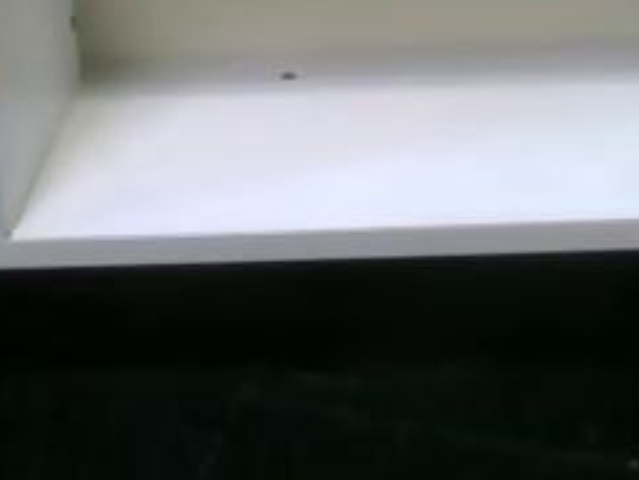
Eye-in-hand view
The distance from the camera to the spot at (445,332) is 40.6 cm.
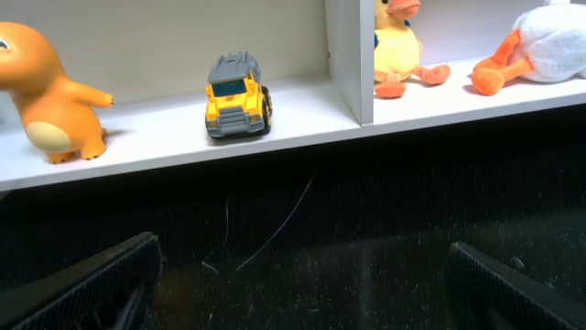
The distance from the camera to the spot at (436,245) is 27.6 cm.
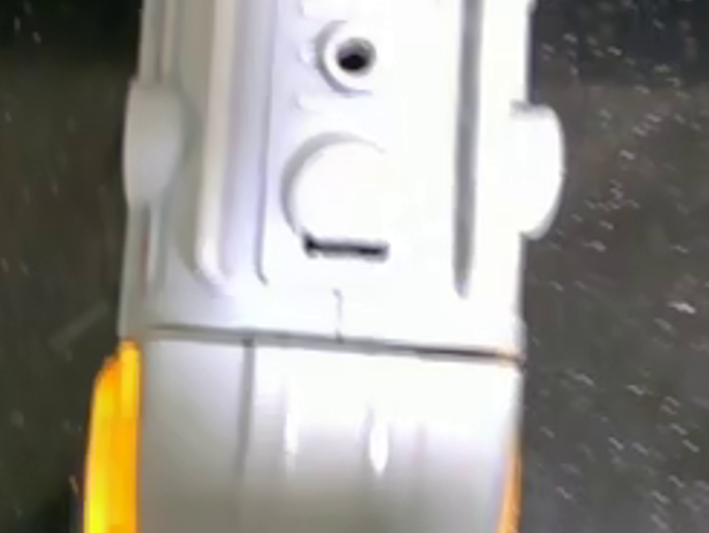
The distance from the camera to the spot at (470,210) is 9.9 cm.
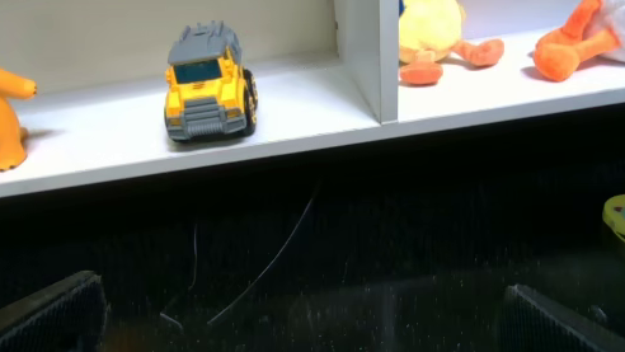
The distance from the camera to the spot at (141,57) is 44.1 cm.
